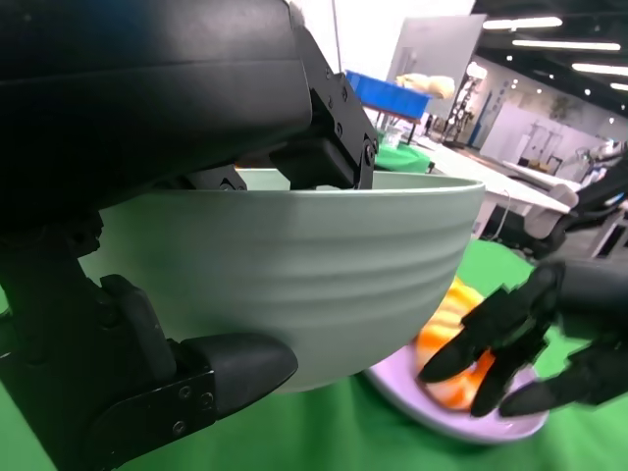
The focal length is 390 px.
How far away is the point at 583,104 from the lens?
5.071 m

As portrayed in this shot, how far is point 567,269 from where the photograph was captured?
0.714 feet

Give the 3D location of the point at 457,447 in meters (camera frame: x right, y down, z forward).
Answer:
(0.108, 0.167, 0.301)

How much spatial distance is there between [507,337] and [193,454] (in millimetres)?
205

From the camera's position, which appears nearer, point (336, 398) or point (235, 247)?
point (235, 247)

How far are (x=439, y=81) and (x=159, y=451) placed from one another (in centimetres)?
117.6

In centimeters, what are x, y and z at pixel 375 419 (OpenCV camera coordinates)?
(4.3, 14.4, 30.2)

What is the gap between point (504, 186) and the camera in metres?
1.435

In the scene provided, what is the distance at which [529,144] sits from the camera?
510.8 centimetres

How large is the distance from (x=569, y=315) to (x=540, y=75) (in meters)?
5.926

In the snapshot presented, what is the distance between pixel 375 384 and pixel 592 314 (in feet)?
0.550

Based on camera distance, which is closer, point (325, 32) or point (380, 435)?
point (380, 435)

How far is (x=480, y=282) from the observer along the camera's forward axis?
61.8 cm

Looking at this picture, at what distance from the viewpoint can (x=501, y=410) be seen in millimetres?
222

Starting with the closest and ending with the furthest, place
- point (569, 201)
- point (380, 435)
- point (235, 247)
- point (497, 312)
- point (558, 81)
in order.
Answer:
1. point (235, 247)
2. point (497, 312)
3. point (380, 435)
4. point (569, 201)
5. point (558, 81)

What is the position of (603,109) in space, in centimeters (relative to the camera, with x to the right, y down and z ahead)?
(376.5, -169.5, 505.1)

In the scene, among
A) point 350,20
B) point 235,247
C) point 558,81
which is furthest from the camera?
point 558,81

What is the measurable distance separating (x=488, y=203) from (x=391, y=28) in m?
1.275

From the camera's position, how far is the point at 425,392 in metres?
0.340

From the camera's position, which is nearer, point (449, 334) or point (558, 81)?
point (449, 334)

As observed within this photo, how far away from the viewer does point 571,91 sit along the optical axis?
5.029 metres

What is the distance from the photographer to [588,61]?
4.829 metres

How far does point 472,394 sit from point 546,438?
0.079m
